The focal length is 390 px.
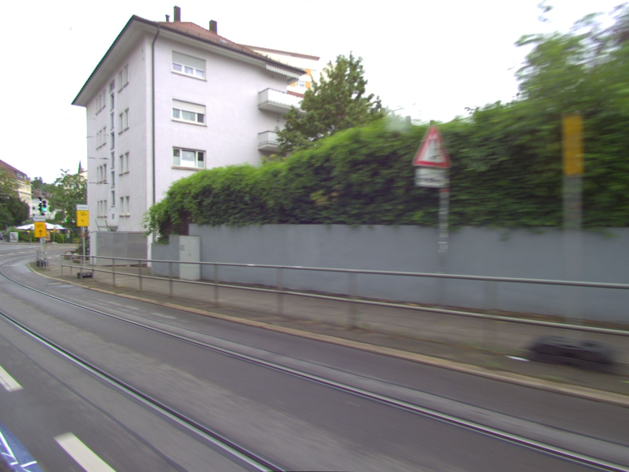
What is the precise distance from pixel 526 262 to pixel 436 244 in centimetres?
156

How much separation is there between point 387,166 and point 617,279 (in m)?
4.32

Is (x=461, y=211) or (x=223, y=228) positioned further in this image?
(x=223, y=228)

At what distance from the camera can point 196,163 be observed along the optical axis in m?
24.8

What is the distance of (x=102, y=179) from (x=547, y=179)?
108ft

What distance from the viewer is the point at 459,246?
23.8 ft

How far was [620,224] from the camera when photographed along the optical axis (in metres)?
5.75

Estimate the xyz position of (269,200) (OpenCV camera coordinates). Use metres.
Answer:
(-1.19, -0.93, 10.42)

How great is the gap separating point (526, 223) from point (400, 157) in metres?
2.65

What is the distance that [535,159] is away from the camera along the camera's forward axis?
21.1ft

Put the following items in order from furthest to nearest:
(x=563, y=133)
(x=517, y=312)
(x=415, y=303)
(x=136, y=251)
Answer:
1. (x=136, y=251)
2. (x=415, y=303)
3. (x=517, y=312)
4. (x=563, y=133)

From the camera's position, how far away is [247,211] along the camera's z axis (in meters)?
11.4

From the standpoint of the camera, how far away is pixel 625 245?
5.71m

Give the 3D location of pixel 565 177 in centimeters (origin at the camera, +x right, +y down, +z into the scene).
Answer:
(389, -89, 615)

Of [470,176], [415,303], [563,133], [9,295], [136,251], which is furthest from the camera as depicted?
[136,251]

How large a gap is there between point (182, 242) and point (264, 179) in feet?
13.9

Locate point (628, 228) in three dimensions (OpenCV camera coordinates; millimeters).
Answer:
(4481, -99, 5678)

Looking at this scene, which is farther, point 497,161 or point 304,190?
point 304,190

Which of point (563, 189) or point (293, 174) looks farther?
point (293, 174)

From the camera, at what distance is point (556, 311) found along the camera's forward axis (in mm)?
6244

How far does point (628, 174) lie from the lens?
5645 mm

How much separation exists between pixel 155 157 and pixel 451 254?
20.3 m

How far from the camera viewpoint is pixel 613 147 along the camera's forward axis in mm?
5704
